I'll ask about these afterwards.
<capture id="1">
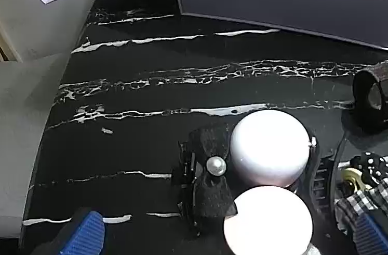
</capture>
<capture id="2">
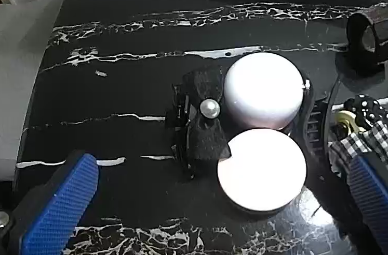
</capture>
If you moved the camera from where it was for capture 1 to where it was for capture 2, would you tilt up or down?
Down
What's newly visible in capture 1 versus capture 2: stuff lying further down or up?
Up
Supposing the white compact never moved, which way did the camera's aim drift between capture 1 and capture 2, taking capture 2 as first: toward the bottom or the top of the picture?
The top
